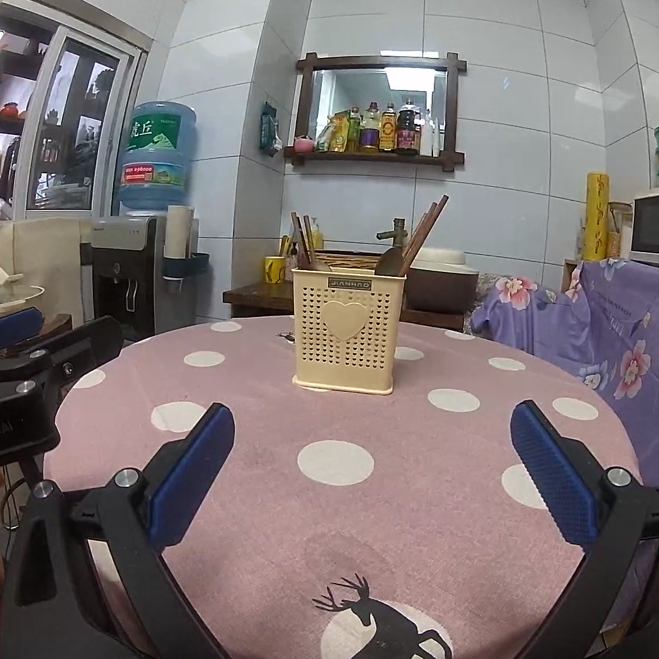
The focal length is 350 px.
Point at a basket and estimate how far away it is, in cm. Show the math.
Location: (345, 311)
Edges: (295, 323), (396, 334)
Size in pixels = √((396 - 295)² + (334 - 323)²) = 102 px
Physical size ≈ 12.8 cm
Distance = focal length × physical size / size in pixels = 350 × 12.8 / 102 = 43.9 cm
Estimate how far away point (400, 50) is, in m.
1.272
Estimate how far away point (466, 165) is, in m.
1.335
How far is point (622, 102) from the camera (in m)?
0.983
